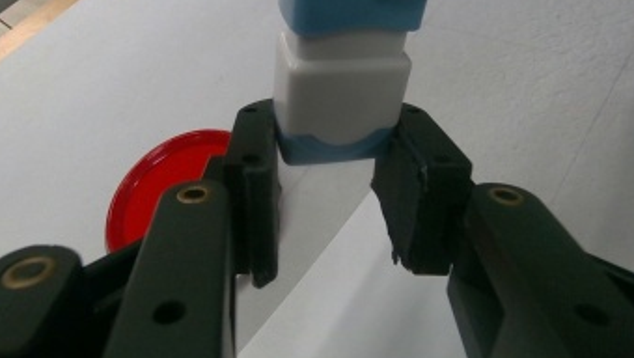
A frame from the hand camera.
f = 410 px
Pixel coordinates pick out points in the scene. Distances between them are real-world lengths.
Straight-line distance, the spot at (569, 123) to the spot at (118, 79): 255 mm.
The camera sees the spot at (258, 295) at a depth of 158 mm.
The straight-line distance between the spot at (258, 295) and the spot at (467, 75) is 138 mm.
